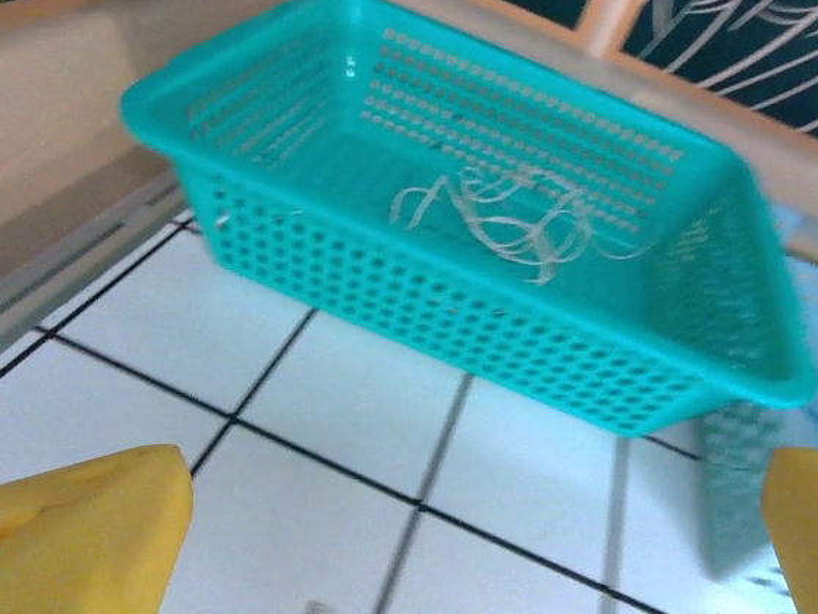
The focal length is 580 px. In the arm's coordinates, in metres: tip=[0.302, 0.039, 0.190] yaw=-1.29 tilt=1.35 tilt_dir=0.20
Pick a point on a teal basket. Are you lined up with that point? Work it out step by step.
Teal basket: pixel (337, 101)
Where the gripper would land, going straight down: below the picture
Offset right in the picture ≈ -0.065 m
Offset up in the picture ≈ 0.395 m
Picture right, in the arm's axes = (cos(yaw), sin(yaw)) = (cos(-1.29), sin(-1.29)) = (0.277, -0.961)
Picture up, in the arm's axes = (-sin(yaw), cos(yaw)) = (0.961, 0.277)
Move = offset right × picture right + offset up × picture up = -0.065 × (0.277, -0.961) + 0.395 × (0.961, 0.277) = (0.362, 0.172) m
Target = tip + move = (0.302, 0.039) + (0.362, 0.172) = (0.664, 0.211) m
Distance to move = √(0.362² + 0.172²) = 0.401 m
Lined up (within 0.02 m)? 0.401 ≥ 0.02, so no
